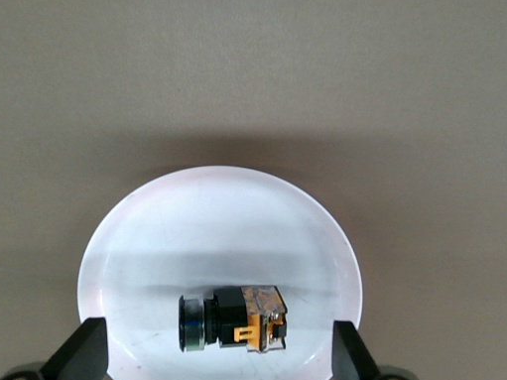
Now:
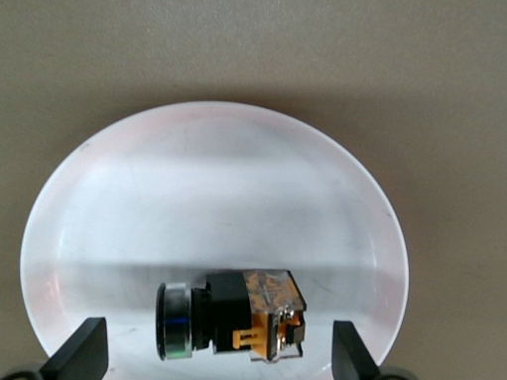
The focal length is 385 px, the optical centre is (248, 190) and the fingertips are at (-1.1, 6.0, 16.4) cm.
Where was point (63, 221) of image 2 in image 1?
[107, 250]
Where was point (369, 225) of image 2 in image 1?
[333, 251]
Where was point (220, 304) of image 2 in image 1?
[225, 309]
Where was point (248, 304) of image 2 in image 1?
[245, 309]
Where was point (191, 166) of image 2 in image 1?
[203, 209]
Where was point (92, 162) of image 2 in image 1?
[131, 208]
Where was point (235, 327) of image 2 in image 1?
[236, 326]
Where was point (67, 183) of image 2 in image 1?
[113, 224]
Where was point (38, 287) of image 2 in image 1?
[87, 300]
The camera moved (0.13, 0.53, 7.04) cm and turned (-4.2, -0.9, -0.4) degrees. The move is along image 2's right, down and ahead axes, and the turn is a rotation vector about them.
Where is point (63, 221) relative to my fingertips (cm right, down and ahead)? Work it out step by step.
Match in image 1: (107, 250)
Lens distortion: small
Corrected for the turn = (107, 250) rotated by (4.2, 0.9, 0.4) degrees = (115, 220)
Parallax in x = 115 - 63 = 52 px
Pixels from centre = 115 - 248 = -133 px
Depth = (focal length * move right - pixels from centre * move ahead) / parallax = (385 * 0.13 - (-133) * 7.04) / 52 = (50.05 - (-936.32)) / 52 = 986.37 / 52 = 19.0 cm
Right of the camera = (x - centre x) * depth / focal length = (63 - 248) * 19.0 / 385 = -9.1 cm
Down from the camera = (y - centre y) * depth / focal length = (221 - 190) * 19.0 / 385 = 1.5 cm
Offset = (right, down, depth) - fingertips = (-9.1, 1.5, 19.0) - (-1.1, 6.0, 16.4) = (-8.0, -4.5, 2.6) cm
Would closing now pinch that exact spot? no
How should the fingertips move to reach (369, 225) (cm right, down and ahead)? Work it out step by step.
Match in image 1: (333, 251)
Lens distortion: small
Corrected for the turn = (333, 251) rotated by (4.2, 0.9, 0.4) degrees = (338, 223)
Parallax in x = 338 - 369 = -31 px
Pixels from centre = 338 - 248 = 90 px
Depth = (focal length * move right - pixels from centre * move ahead) / parallax = (385 * 0.13 - 90 * 7.04) / (-31) = (50.05 - 633.6) / (-31) = -583.55 / (-31) = 18.8 cm
Right of the camera = (x - centre x) * depth / focal length = (369 - 248) * 18.8 / 385 = 5.9 cm
Down from the camera = (y - centre y) * depth / focal length = (225 - 190) * 18.8 / 385 = 1.7 cm
Offset = (right, down, depth) - fingertips = (5.9, 1.7, 18.8) - (-1.1, 6.0, 16.4) = (7.0, -4.3, 2.4) cm
Would closing now pinch that exact spot? no
